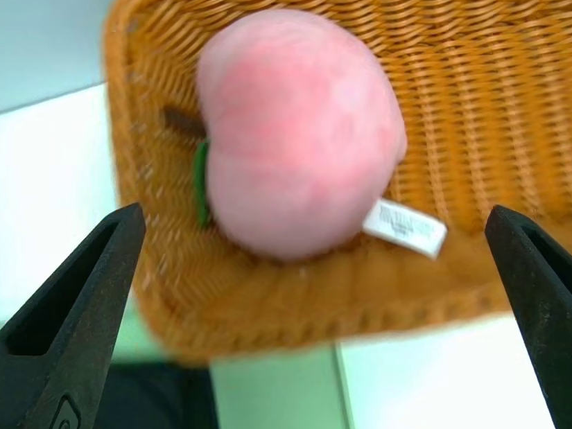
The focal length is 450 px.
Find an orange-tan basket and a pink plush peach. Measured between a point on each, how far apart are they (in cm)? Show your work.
Orange-tan basket: pixel (520, 113), depth ≈ 25.7 cm
Pink plush peach: pixel (299, 132), depth ≈ 19.5 cm
Offset in the image plane ≈ 13.3 cm
Depth offset = 25.7 - 19.5 = 6.2 cm
Distance = √(offset in the image plane² + depth offset²) = √(13.3² + 6.2²) = 14.7 cm
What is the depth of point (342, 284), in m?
0.227
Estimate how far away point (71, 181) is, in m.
0.334
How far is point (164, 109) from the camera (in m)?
0.248
